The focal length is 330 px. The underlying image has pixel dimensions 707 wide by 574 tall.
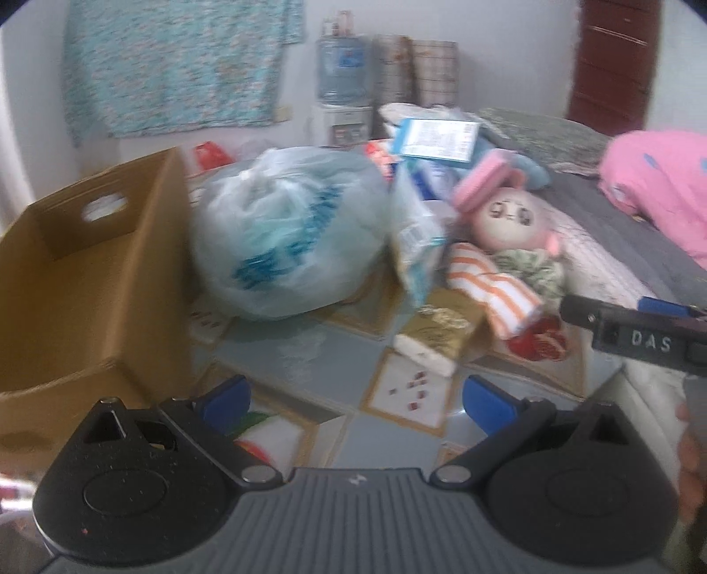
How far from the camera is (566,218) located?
364 mm

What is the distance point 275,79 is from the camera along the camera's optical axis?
146.6 centimetres

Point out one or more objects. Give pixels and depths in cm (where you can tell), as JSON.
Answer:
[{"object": "tied pale plastic bag", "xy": [286, 229], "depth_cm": 27.7}, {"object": "water dispenser", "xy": [342, 88]}, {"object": "pink-hatted plush doll", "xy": [508, 211], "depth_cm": 33.5}, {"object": "gold flat box", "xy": [442, 336], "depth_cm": 26.6}, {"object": "open cardboard box", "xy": [88, 283], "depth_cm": 34.7}, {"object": "rolled orange-and-white striped towel", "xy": [491, 283], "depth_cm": 28.5}]

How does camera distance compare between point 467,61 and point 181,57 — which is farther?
point 467,61

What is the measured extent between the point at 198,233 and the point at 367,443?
24.5 centimetres

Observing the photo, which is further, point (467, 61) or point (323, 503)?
point (467, 61)

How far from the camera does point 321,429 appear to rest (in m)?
0.234

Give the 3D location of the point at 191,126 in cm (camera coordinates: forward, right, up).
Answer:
(147.2, -91.0, 96.4)

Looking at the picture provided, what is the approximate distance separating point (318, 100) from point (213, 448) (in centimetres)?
187.4

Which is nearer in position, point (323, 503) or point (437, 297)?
point (323, 503)

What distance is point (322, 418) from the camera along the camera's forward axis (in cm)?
24.1

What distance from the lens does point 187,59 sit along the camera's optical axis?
1209mm

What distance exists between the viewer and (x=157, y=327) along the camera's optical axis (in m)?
0.210

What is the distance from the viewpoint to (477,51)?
5.304ft

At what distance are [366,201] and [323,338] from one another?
14.4 centimetres

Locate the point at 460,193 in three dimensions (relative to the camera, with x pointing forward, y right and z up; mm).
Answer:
(356, 121, 126)

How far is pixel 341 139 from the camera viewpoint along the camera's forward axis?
1626mm

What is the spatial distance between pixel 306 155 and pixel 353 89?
1.481 meters
